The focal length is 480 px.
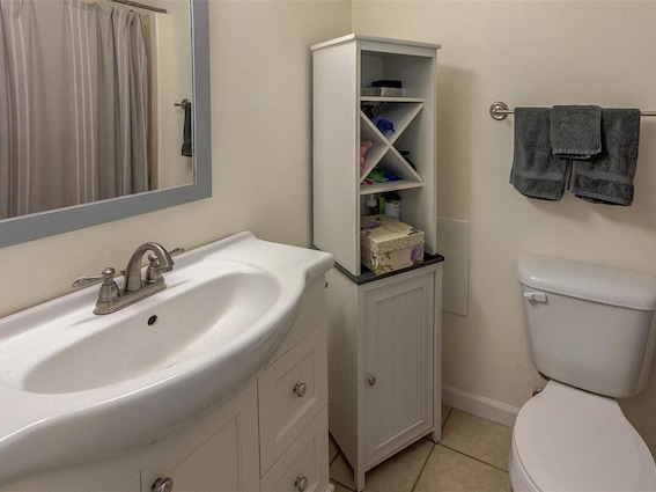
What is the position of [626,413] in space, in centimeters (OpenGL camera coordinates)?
(106, -60, -168)

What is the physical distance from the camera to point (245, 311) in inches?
49.2

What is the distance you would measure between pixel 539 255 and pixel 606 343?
1.27 feet

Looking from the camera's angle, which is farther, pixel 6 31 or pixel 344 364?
pixel 344 364

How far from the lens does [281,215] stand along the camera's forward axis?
5.65 feet

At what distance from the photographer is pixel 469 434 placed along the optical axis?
196cm

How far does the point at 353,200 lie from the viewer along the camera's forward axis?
1572 mm

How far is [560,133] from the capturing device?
1523mm

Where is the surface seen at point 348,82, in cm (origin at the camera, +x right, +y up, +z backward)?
(7, 52, -153)

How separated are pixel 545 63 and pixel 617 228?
2.02ft

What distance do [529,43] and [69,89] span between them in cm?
144

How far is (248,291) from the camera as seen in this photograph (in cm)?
127

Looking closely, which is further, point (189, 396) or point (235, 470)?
point (235, 470)

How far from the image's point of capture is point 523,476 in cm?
122

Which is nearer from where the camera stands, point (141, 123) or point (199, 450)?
point (199, 450)

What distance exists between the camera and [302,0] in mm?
1694

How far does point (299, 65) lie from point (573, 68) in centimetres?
94

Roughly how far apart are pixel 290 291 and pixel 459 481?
112 cm

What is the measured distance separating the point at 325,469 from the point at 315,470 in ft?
0.25

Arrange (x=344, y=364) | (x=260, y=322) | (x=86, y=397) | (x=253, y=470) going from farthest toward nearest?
(x=344, y=364), (x=253, y=470), (x=260, y=322), (x=86, y=397)

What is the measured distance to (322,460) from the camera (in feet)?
4.81

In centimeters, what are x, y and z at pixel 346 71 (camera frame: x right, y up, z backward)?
(6, 56, -154)

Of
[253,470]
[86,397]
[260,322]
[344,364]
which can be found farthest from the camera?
[344,364]
